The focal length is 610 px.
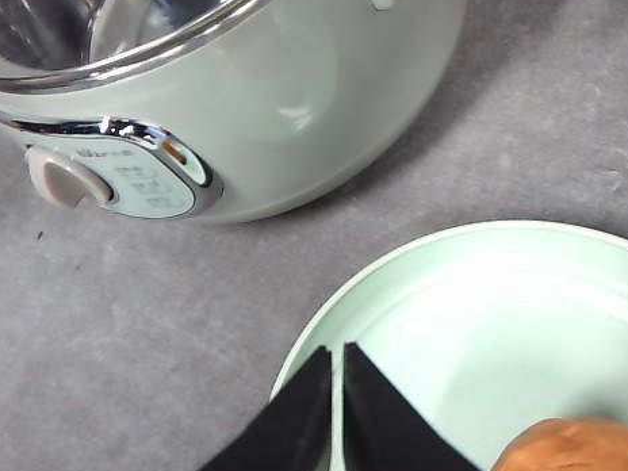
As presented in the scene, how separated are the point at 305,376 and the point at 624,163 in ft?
0.740

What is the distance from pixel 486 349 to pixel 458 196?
7.7 cm

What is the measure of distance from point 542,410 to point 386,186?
0.130 metres

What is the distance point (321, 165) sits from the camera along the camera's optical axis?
0.276m

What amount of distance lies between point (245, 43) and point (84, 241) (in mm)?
207

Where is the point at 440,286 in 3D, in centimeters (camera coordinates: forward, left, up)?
(27.3, -5.7, -2.3)

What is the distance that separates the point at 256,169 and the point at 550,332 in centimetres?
14.2

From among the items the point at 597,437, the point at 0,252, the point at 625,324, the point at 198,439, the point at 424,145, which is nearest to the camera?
the point at 597,437

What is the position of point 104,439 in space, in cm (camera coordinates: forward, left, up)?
(31.3, 10.4, -10.1)

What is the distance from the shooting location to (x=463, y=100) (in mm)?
318

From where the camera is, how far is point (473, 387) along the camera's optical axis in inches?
10.16

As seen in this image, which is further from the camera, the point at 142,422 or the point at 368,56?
the point at 142,422

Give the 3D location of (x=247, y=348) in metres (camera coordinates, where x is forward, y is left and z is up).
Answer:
(0.306, 0.033, -0.056)

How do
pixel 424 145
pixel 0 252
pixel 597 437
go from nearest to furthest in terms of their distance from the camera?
1. pixel 597 437
2. pixel 424 145
3. pixel 0 252

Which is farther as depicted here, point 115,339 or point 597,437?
point 115,339

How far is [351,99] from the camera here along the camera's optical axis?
0.253 m

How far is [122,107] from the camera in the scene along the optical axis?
0.227 m

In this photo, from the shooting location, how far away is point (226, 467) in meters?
0.081

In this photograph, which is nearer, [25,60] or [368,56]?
[368,56]

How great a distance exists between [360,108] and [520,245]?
0.089 m

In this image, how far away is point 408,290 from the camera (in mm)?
274

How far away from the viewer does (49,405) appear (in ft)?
1.093

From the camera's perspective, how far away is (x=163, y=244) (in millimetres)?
351
